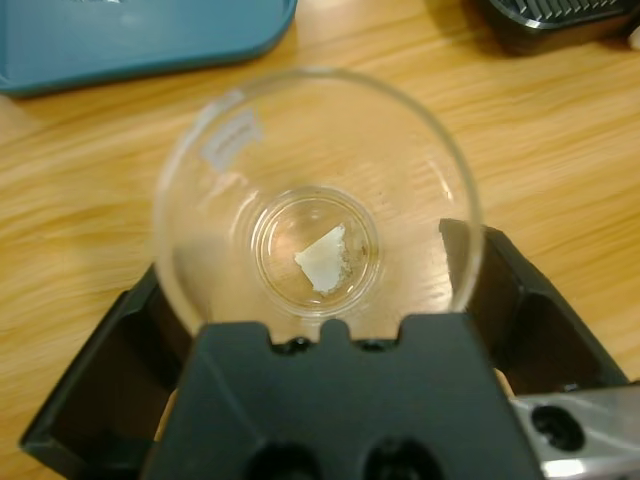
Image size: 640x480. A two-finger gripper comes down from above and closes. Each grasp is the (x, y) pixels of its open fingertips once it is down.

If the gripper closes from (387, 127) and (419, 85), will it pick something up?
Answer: Yes

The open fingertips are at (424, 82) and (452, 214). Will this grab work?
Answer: No

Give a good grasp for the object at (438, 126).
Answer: [[401, 154], [469, 109]]

